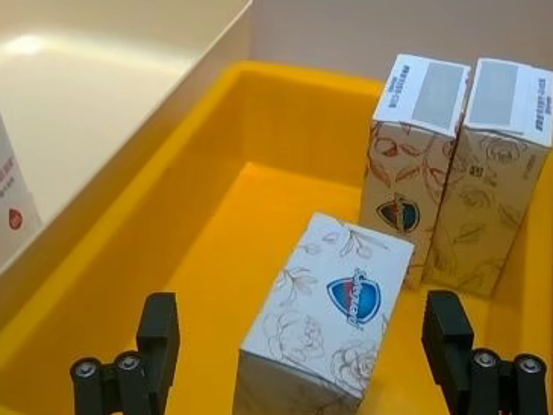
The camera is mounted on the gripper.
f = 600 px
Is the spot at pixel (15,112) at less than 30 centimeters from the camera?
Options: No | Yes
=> No
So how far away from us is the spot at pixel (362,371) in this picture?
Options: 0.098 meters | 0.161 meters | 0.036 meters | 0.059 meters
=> 0.161 meters
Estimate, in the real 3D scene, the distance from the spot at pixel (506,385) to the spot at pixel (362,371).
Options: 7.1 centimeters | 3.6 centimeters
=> 3.6 centimeters
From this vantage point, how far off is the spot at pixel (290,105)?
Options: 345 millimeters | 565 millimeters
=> 345 millimeters
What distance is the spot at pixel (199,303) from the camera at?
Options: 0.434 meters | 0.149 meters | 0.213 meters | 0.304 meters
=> 0.304 meters
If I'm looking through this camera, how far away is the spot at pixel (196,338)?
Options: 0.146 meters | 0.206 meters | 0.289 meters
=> 0.289 meters
